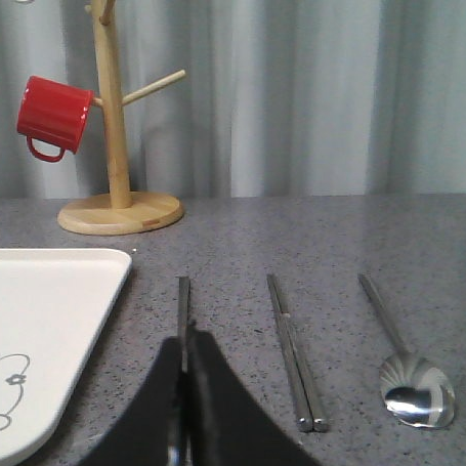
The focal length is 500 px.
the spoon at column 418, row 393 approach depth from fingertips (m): 0.129
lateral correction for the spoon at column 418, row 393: right
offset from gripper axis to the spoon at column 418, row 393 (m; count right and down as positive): 0.125, 0.105
